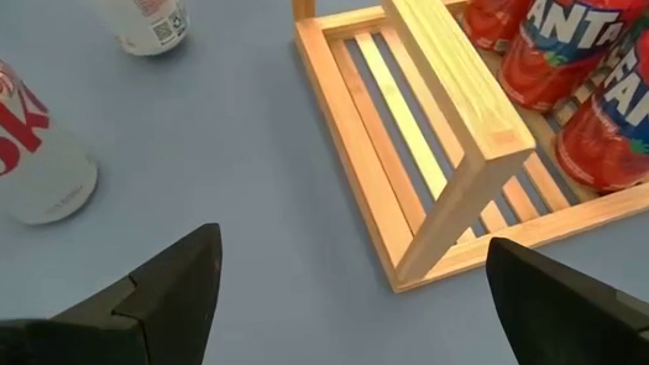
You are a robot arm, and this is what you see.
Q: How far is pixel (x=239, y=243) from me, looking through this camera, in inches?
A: Its depth is about 10.8 inches.
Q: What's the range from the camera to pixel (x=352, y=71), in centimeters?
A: Pixel (x=352, y=71) sits about 34.9 centimeters away.
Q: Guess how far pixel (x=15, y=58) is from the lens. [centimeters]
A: Estimated at 36.0 centimeters.
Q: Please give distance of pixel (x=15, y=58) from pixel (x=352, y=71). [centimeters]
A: Roughly 30.4 centimeters.
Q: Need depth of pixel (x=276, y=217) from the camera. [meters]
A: About 0.286 meters.
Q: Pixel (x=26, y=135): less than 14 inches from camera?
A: Yes.
